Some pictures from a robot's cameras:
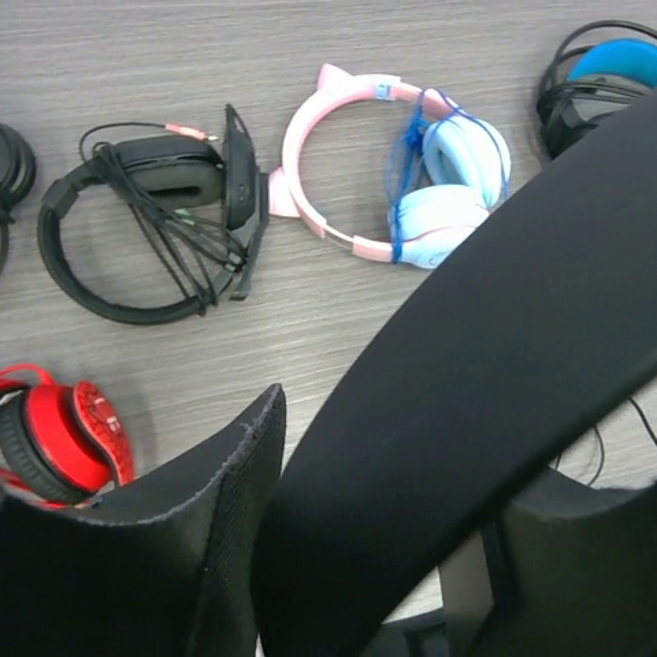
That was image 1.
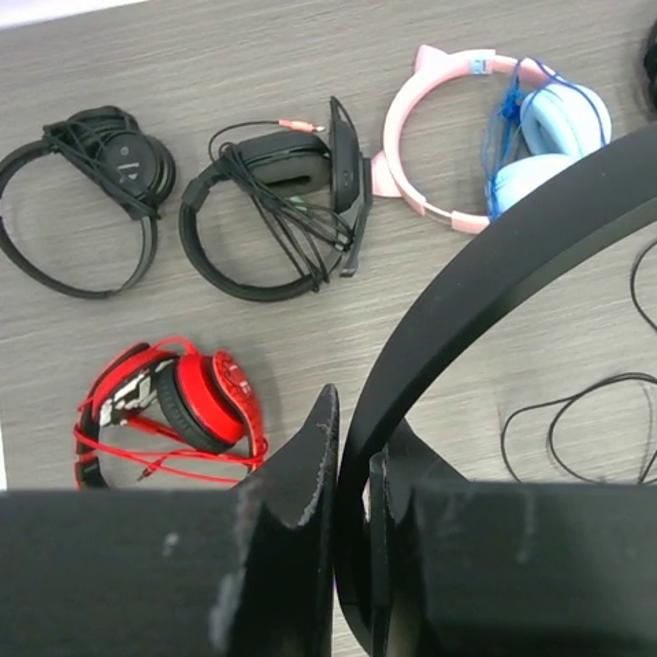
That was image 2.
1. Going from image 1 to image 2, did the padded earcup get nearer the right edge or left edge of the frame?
Right edge.
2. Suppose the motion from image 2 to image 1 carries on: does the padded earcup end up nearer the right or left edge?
Left.
